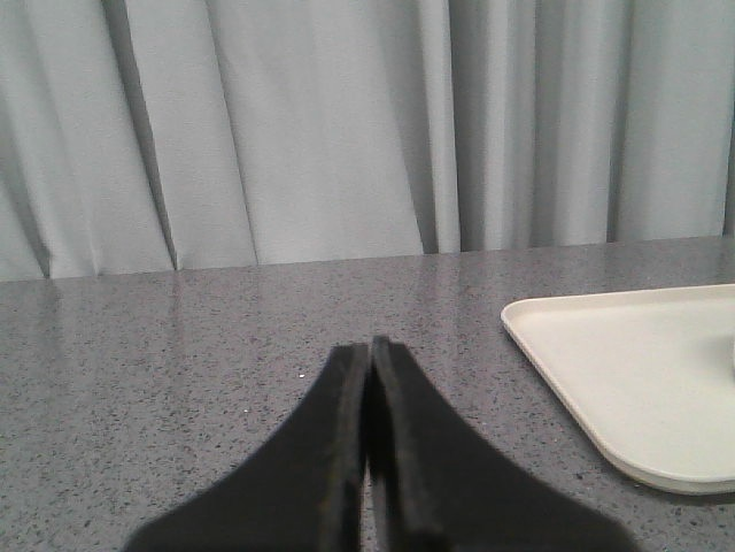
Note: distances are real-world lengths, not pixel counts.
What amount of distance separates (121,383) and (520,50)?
0.509 m

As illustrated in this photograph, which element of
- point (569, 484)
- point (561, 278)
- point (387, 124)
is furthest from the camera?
point (387, 124)

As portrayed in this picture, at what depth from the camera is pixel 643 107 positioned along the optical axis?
0.646 m

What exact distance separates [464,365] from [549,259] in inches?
10.51

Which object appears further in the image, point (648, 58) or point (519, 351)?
point (648, 58)

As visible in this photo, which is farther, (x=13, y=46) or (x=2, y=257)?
(x=2, y=257)

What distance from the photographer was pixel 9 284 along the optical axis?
24.27 inches

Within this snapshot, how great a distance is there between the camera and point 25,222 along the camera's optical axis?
61.8cm

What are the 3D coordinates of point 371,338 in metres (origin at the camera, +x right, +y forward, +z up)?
(0.002, 0.429, -0.067)

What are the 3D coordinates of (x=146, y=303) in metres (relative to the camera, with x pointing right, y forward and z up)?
(-0.208, 0.529, -0.049)

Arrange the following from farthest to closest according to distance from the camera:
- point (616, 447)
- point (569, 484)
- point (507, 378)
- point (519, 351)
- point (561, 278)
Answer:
point (561, 278), point (519, 351), point (507, 378), point (616, 447), point (569, 484)

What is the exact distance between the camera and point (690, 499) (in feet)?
0.803

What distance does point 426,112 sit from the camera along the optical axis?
2.041 ft

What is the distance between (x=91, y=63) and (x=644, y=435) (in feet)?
1.859

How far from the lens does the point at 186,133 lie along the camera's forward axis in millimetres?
579

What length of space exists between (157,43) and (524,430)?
48.4 centimetres

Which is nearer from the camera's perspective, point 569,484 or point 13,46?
point 569,484

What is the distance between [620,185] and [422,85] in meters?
0.272

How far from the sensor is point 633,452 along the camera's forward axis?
0.276 metres

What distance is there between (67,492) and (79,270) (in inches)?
16.06

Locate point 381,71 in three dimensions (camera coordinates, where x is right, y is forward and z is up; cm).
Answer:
(1.4, 59.5, 18.8)

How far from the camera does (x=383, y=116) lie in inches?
23.78

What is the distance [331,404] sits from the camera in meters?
0.090
